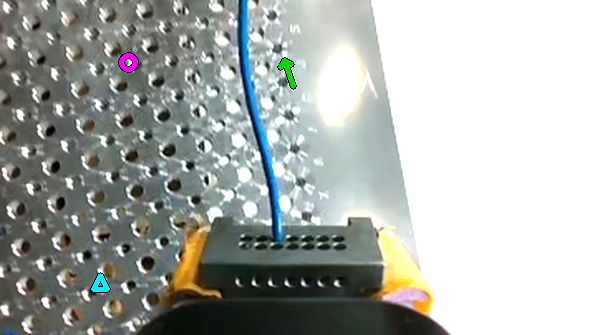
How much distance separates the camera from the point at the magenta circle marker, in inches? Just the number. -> 10.9
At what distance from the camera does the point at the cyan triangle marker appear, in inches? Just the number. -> 10.2
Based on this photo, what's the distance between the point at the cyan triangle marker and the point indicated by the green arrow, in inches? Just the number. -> 6.3
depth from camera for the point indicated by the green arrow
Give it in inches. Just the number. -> 11.5
